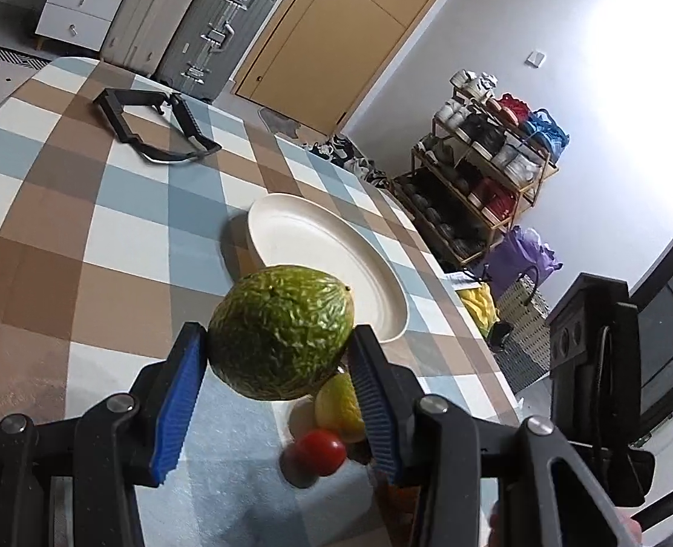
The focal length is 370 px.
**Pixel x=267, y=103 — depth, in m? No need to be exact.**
2.97

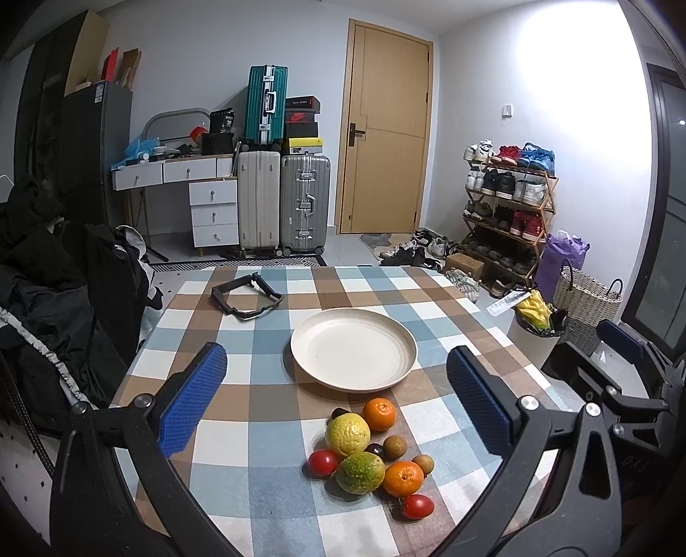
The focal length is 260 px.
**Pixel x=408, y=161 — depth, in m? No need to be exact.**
3.31

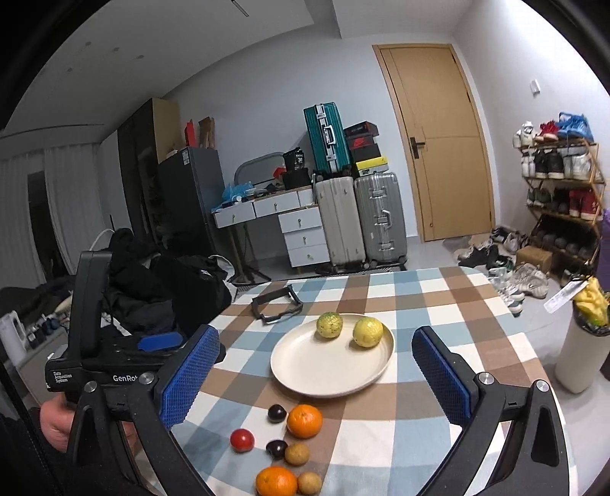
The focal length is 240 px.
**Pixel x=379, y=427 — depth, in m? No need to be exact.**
0.23

